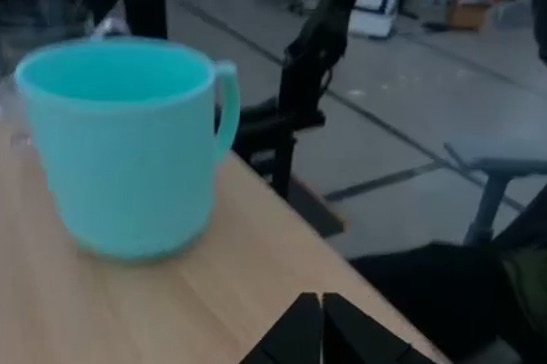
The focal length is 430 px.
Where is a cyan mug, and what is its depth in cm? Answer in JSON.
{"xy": [118, 92], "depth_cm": 24.4}
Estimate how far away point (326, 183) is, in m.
2.164
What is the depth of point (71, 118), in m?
0.176
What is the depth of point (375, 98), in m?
3.109
